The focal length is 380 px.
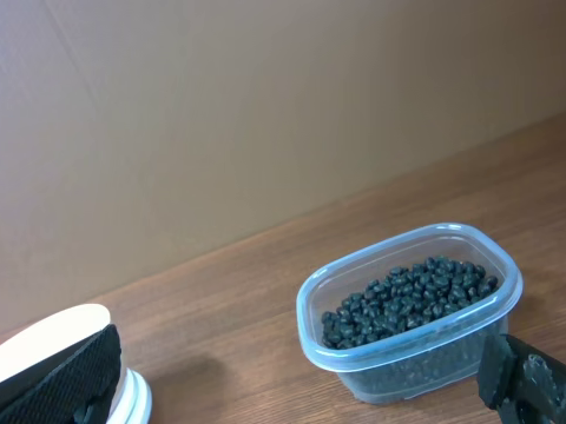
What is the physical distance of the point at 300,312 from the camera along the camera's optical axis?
299mm

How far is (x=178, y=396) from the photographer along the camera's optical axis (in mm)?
382

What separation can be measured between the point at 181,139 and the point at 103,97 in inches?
4.67

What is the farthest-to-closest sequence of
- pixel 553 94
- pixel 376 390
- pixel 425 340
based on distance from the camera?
pixel 553 94 > pixel 376 390 > pixel 425 340

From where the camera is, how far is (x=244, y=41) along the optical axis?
0.529 meters

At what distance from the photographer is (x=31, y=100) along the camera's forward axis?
1.814 ft

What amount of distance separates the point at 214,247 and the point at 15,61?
0.381 meters

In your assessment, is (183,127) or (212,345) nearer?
(212,345)

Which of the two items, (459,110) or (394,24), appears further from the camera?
(459,110)

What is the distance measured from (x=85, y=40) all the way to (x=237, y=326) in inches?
16.77

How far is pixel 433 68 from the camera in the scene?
0.553m

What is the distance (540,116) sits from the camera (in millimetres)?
587

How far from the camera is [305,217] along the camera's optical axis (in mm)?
630

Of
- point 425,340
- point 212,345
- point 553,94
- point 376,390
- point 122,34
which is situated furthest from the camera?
point 553,94

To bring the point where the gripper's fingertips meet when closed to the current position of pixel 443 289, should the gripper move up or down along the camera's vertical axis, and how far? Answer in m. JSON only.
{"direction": "down", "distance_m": 0.025}

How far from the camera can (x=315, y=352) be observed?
0.258m

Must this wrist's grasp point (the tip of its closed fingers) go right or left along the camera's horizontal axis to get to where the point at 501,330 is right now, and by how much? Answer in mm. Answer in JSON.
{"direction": "right", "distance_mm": 142}

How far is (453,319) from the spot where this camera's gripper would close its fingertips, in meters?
0.172

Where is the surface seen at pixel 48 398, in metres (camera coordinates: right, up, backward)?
(-0.043, -0.034, -0.073)

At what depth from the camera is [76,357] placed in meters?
0.081

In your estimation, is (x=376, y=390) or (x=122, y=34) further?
(x=122, y=34)

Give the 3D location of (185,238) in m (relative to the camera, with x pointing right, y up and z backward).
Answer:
(-0.162, -0.045, -0.653)

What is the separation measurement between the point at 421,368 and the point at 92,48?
0.551 metres

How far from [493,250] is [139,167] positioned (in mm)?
506

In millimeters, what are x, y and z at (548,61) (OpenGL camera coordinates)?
(406, 229, -553)

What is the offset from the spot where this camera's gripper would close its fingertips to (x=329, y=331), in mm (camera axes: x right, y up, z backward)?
(32, -61, -208)

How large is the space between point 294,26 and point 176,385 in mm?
468
